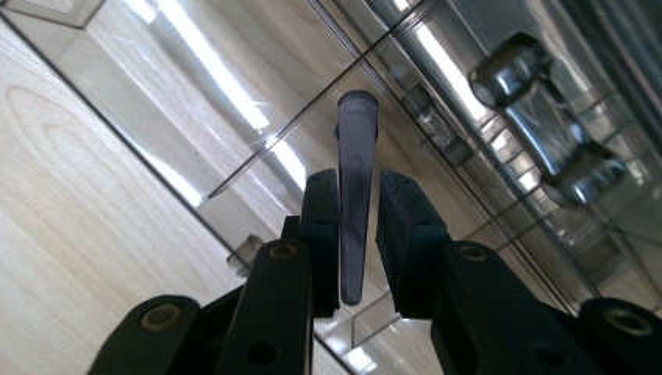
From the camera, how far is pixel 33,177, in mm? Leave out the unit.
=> 155
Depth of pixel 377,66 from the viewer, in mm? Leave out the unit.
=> 146
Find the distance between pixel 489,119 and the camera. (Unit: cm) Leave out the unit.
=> 15.0
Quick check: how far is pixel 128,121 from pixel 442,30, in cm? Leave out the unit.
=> 14.2
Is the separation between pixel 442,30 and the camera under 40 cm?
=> yes
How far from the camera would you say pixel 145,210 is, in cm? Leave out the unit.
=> 15.8
